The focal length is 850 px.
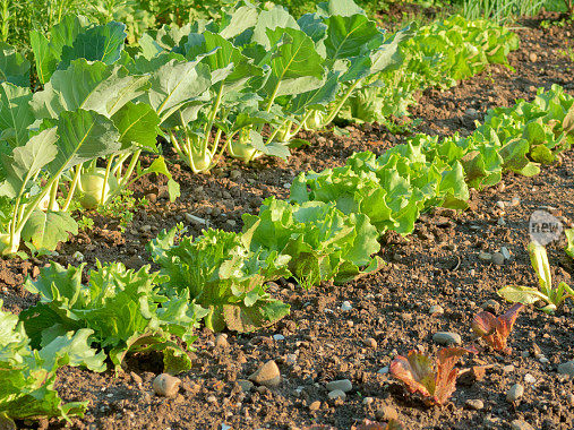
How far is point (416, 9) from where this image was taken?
25.9ft

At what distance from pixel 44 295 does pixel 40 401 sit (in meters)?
0.47

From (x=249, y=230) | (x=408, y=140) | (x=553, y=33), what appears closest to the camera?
(x=249, y=230)

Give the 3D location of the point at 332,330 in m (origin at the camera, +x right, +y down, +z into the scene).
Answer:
(0.16, 0.40, 2.93)

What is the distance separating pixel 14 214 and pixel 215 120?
1.28 meters

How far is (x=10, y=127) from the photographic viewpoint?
10.4 feet

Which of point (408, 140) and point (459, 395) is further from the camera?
point (408, 140)

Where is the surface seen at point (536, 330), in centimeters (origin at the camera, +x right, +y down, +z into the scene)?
(89, 42, 299)

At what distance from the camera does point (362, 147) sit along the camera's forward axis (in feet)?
15.3

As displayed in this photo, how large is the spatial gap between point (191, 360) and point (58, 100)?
1053 millimetres

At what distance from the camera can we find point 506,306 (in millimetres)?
3135

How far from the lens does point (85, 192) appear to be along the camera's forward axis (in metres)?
3.67

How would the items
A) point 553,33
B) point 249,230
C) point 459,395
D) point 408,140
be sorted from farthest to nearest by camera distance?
point 553,33 → point 408,140 → point 249,230 → point 459,395

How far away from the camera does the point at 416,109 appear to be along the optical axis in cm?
530

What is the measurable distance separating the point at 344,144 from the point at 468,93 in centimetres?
139

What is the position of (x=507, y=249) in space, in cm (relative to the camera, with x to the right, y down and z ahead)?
(94, 15, 358)

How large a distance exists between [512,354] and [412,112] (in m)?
2.66

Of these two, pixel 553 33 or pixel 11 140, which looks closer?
pixel 11 140

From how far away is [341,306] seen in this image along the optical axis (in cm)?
311

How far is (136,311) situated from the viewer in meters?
2.53

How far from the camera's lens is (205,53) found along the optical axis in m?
3.46

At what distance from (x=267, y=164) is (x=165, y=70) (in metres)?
1.27

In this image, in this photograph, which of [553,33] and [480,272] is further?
[553,33]
